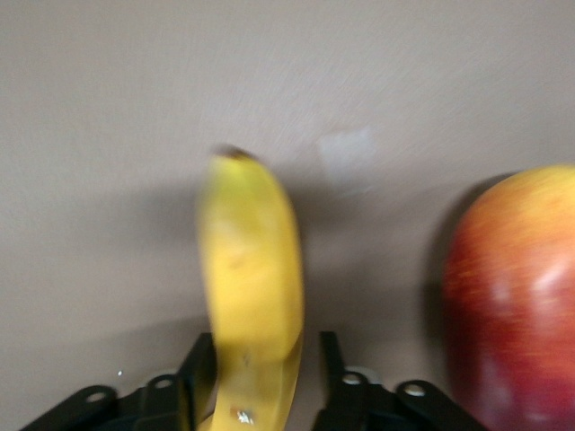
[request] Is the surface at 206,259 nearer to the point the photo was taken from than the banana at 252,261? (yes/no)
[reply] No
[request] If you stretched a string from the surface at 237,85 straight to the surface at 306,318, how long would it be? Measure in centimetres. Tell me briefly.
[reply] The vector from the surface at 237,85 to the surface at 306,318 has a length of 11.8cm.
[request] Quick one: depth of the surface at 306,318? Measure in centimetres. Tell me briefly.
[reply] The z-distance from the camera to the surface at 306,318 is 17.8cm.
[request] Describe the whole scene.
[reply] A yellow banana stands out near the middle, between two black gripper fingers at the bottom of the view. A rounded red and yellow fruit is partly cut off at the right edge. The background is a plain greyish-beige surface with soft shadows, and the photo is somewhat blurry.
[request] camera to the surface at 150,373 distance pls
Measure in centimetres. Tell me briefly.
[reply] The surface at 150,373 sits 18.4cm from the camera.
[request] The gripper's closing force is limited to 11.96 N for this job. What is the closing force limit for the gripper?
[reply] The closing force limit is 11.96 N.
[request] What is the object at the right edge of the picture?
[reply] It is a red and yellow fruit that looks like an apple or a mango.
